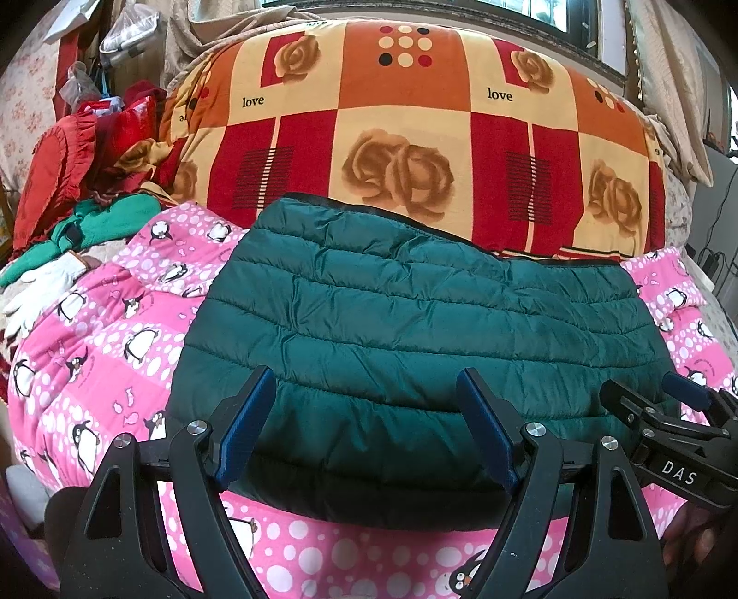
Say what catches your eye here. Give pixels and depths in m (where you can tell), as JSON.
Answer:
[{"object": "dark green quilted puffer jacket", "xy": [415, 323], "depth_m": 0.183}, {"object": "white glove", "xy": [42, 286]}, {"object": "pink penguin blanket", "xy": [92, 332]}, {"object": "big folded quilt", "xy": [415, 129], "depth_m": 0.459}]

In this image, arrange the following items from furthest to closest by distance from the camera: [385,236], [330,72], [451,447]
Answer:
[330,72] → [385,236] → [451,447]

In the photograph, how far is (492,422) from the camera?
79mm

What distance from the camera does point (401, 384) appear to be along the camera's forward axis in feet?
0.51

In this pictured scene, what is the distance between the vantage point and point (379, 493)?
122mm

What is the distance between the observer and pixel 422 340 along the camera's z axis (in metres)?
0.17

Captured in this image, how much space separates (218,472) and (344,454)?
81 millimetres

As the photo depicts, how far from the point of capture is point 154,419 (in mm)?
192

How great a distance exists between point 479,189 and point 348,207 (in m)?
0.33

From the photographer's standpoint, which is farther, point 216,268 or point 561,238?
point 561,238

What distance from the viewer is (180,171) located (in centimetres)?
51.0

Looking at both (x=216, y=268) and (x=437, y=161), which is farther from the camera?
(x=437, y=161)

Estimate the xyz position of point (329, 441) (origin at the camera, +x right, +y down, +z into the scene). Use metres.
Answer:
(-0.019, 0.072, 0.133)

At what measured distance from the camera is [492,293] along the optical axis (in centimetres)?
20.3

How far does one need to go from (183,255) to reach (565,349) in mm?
532

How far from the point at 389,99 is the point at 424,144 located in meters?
0.12

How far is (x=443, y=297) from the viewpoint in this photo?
0.655 feet

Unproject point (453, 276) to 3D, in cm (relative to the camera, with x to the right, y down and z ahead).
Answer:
(6.8, -2.0, 21.2)
